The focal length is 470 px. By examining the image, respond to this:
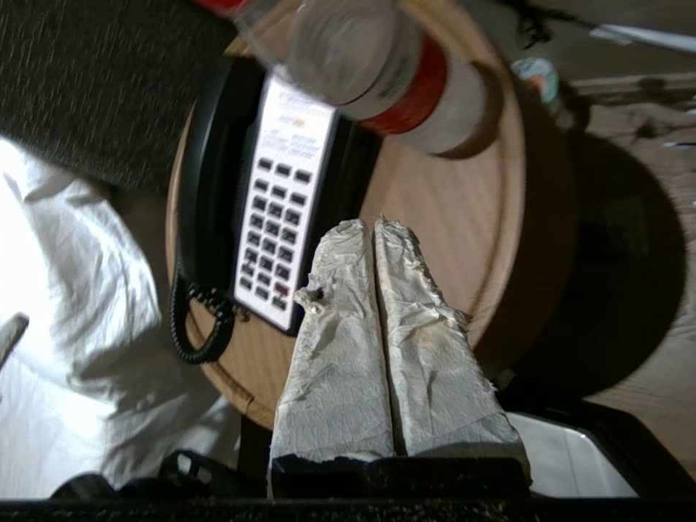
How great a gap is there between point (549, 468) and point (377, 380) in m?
0.616

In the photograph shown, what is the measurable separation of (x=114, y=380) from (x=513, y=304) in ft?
1.847

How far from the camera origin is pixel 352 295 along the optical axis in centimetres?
8.9

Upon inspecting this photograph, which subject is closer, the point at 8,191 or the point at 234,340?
the point at 234,340

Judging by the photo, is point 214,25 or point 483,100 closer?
point 483,100

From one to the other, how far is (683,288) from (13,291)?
98.6 centimetres

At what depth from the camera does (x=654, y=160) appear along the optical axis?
754 mm

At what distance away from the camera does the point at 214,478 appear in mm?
634

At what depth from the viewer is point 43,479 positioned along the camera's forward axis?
29.40 inches

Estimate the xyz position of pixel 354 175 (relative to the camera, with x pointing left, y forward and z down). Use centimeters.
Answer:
(-0.5, 36.1, -6.6)

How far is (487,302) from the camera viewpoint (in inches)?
12.01

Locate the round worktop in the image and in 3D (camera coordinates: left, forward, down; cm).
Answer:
[502,180], at (-10.0, 30.8, -5.2)

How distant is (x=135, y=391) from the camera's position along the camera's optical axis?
2.170 ft

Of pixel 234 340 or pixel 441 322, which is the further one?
pixel 234 340

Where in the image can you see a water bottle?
(386, 80)

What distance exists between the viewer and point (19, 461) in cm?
81.0

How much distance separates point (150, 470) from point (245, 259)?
515mm

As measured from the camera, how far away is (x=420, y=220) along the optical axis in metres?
0.345

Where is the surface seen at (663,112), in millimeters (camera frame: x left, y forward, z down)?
(-494, 748, -233)
